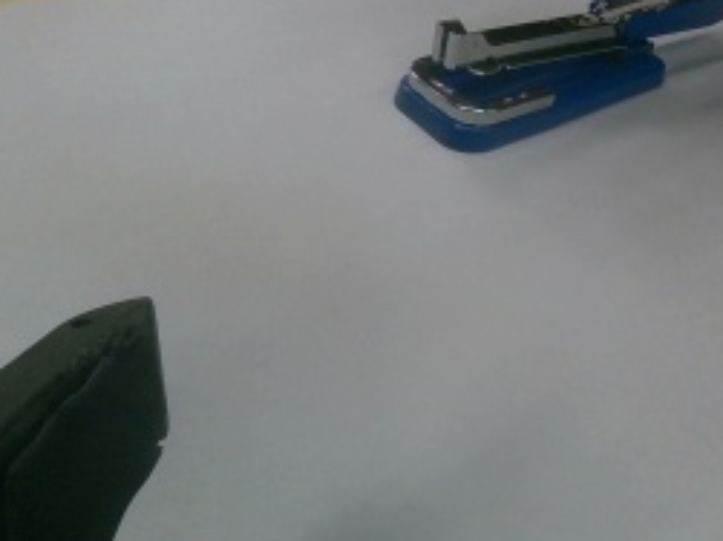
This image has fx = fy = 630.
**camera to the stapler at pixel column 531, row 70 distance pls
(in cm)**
26.8 cm

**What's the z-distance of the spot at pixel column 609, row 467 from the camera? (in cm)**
15.5 cm

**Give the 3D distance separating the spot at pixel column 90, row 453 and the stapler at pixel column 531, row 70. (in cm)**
24.6 cm

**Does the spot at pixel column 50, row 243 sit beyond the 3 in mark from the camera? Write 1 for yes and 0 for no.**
1

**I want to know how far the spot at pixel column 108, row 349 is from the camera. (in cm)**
7.8 cm

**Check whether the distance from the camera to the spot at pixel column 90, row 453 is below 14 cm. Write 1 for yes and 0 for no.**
1

